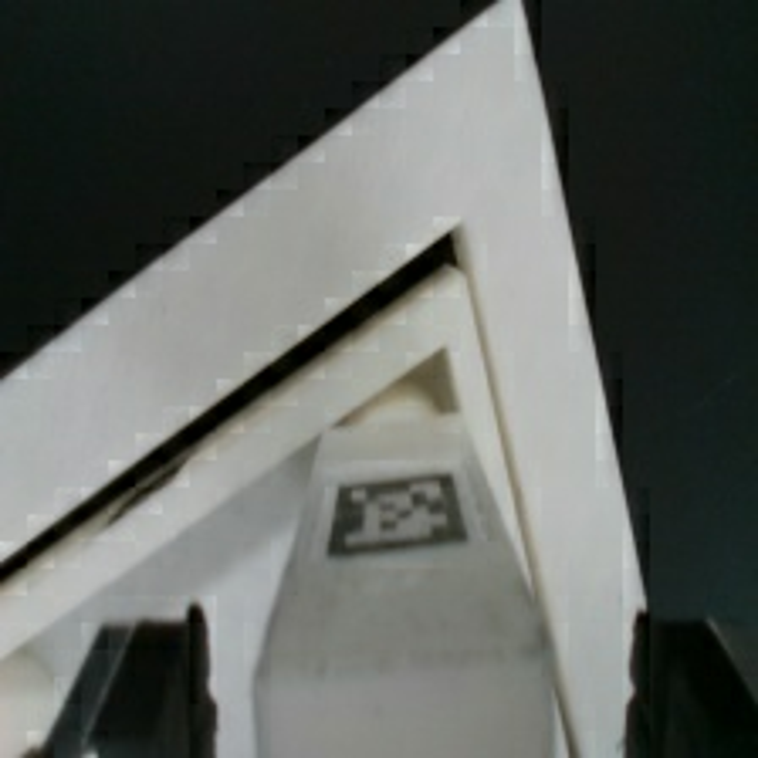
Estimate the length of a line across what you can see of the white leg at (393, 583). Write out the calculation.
True size ~ 3.1 cm
Edges: (285, 583), (529, 583)
Size in pixels = 529 - 285 = 244 px
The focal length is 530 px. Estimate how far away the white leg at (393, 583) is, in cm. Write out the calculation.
Distance = focal length * true size / size in pixels = 530 * 3.1 / 244 = 6.7 cm
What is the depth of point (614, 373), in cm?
14.0
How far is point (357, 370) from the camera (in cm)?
11.1
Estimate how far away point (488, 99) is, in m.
0.106
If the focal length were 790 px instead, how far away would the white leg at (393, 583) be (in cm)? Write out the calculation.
Distance = focal length * true size / size in pixels = 790 * 3.1 / 244 = 10.0 cm
